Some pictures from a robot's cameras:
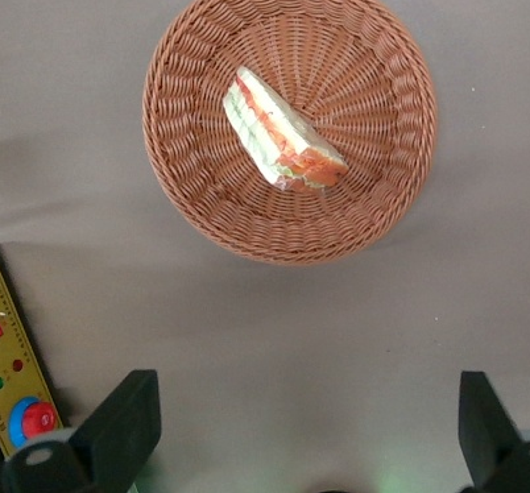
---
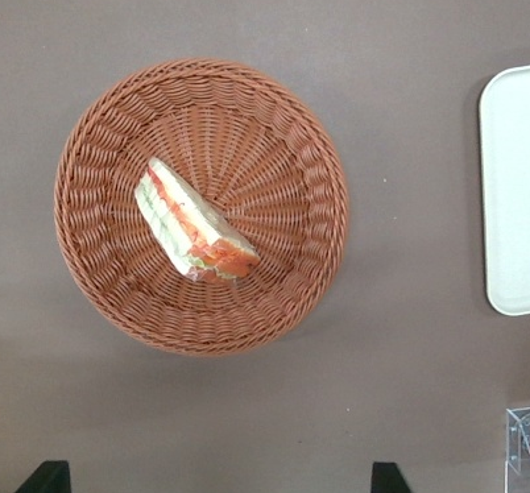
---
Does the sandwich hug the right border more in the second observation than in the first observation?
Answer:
No.
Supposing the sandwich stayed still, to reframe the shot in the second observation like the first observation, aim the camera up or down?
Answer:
Down.
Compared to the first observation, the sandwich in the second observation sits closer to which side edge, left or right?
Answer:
Left.
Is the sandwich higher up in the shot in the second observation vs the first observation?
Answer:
No.
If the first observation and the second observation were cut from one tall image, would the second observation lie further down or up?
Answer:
Up.
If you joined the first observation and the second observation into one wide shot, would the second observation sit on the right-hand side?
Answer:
Yes.
